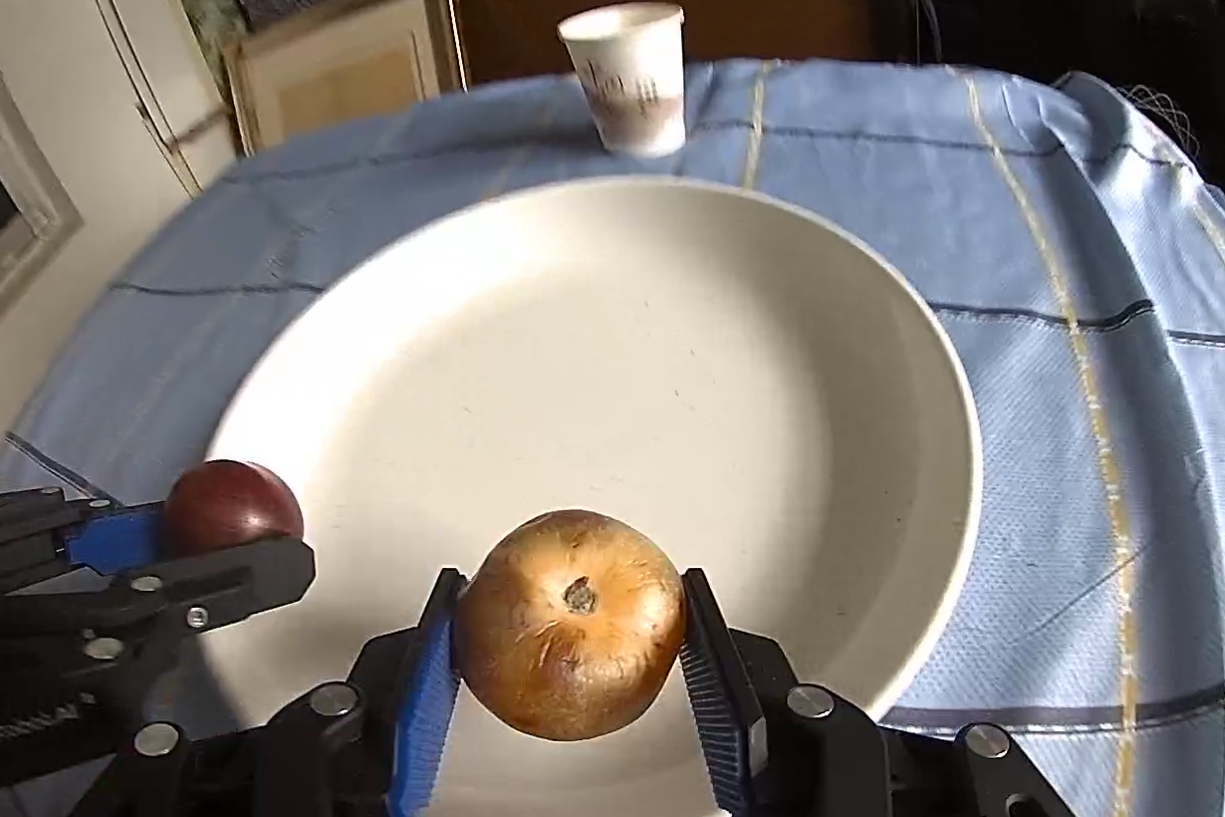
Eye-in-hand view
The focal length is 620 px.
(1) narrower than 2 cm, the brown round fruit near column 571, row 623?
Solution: no
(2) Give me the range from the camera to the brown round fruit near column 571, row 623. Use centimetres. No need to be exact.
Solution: Maybe 10 cm.
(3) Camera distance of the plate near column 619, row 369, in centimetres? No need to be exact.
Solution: Somewhere near 23 cm.
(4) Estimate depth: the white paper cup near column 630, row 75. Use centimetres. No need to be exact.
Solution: It's 30 cm away.
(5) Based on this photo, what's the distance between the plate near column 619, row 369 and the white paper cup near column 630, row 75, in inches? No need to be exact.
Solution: It comes to 8 in.
